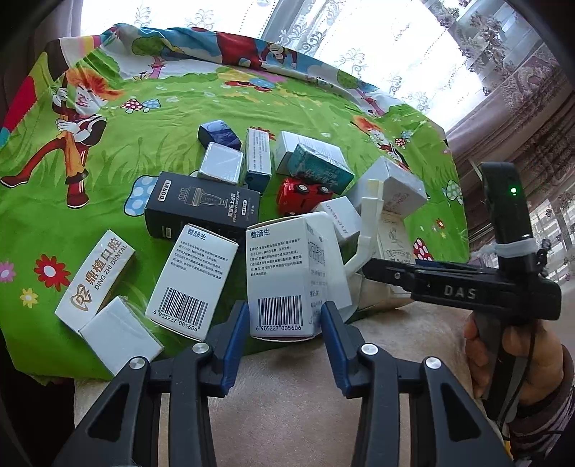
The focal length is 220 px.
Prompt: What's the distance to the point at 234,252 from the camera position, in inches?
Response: 5.6 inches

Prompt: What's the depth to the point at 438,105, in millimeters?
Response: 665 millimeters

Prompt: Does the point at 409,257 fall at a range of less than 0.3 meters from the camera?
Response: yes

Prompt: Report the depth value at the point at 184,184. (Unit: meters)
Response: 0.147 meters

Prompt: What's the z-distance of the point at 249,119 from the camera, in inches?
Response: 11.0 inches

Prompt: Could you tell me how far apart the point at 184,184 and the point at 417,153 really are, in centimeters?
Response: 55.4 centimeters

